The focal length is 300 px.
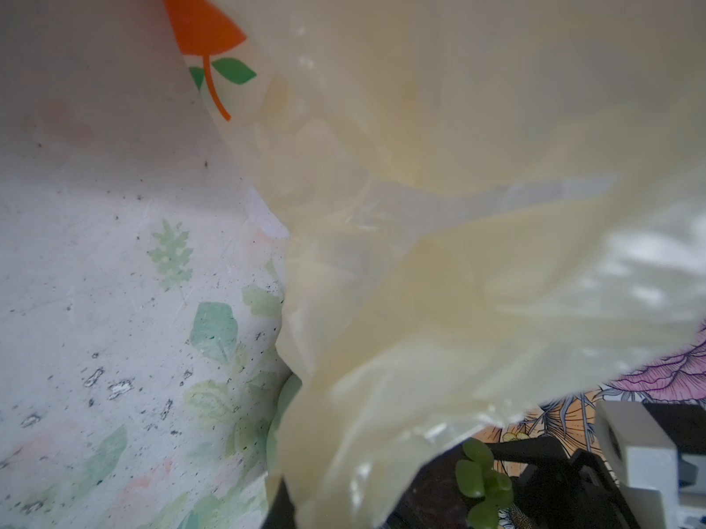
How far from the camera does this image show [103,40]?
3.81 inches

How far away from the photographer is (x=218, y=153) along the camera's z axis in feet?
0.485

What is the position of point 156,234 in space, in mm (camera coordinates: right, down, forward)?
(-96, -14, 135)

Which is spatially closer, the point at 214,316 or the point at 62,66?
the point at 62,66

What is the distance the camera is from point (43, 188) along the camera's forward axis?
9.6 cm

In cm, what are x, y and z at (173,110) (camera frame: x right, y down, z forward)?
(-8.1, -6.5, 12.3)

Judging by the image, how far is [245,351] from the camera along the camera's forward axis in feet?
0.702

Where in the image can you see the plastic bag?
[457, 230]

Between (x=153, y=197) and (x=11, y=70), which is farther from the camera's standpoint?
(x=153, y=197)

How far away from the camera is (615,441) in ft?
0.614

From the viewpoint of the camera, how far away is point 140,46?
106 mm

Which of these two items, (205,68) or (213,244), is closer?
(205,68)

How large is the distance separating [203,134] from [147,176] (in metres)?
0.033

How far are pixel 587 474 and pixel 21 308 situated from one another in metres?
0.342

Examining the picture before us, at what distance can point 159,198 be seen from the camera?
0.131 meters

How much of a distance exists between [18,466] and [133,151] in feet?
0.454

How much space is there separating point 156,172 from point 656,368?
2.756 feet

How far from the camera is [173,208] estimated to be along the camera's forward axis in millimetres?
138
